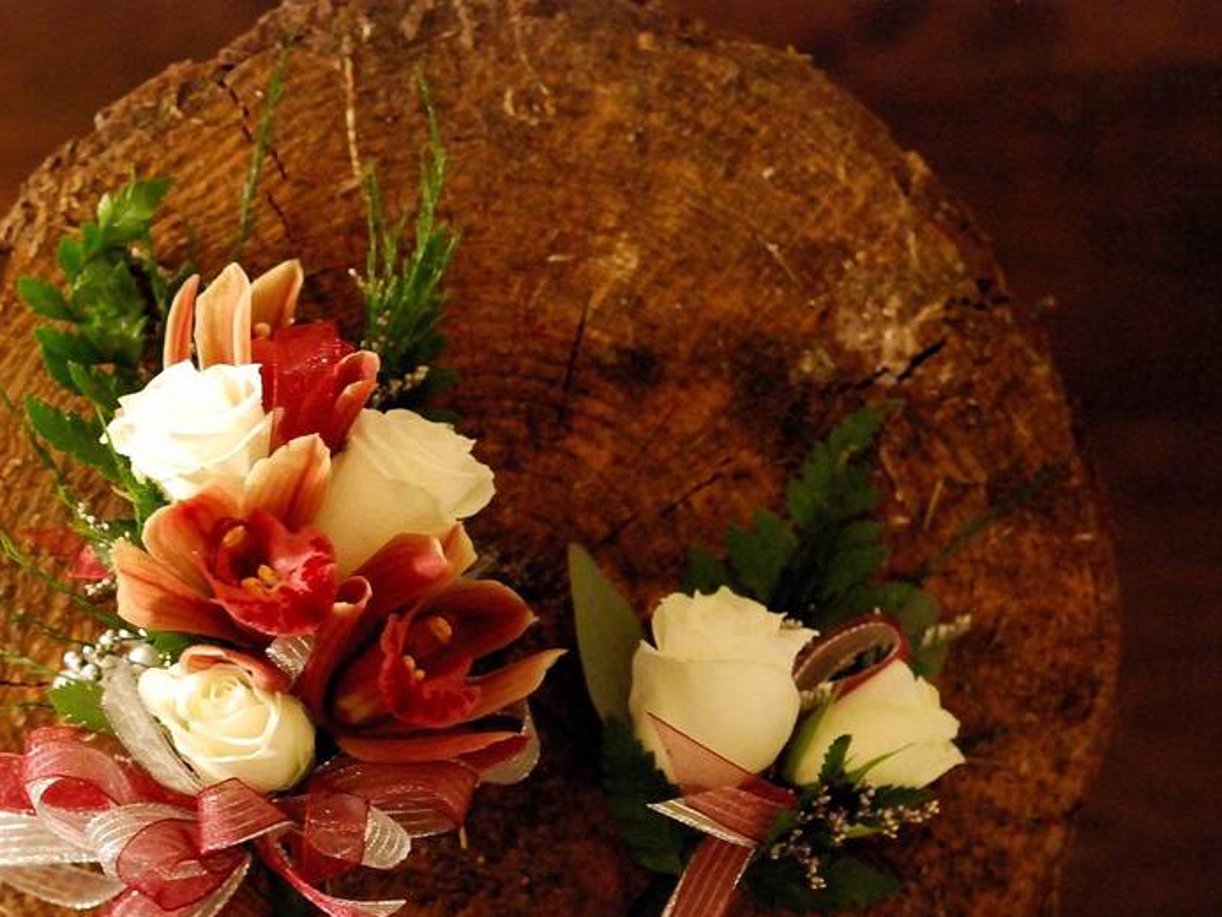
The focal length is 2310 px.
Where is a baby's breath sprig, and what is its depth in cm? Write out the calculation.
Pixel: (829, 834)
Edges: (763, 905), (910, 787)
Span in pixels = √((910 - 763)² + (905 - 787)²) = 189 px
Actual span ≈ 4.0 cm
Depth = focal length · actual span / span in pixels = 2310 · 4.0 / 189 = 48.9 cm
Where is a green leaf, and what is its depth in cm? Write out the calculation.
Pixel: (408, 278)
Edges: (401, 405), (419, 73)
Span in pixels = √((419 - 401)² + (405 - 73)²) = 332 px
Actual span ≈ 7.0 cm
Depth = focal length · actual span / span in pixels = 2310 · 7.0 / 332 = 48.7 cm
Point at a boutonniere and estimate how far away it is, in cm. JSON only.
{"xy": [761, 728], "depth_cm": 47.9}
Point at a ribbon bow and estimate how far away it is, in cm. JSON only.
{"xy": [193, 834], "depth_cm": 46.9}
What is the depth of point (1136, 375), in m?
0.700
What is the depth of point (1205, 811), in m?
0.693
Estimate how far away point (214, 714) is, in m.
0.441
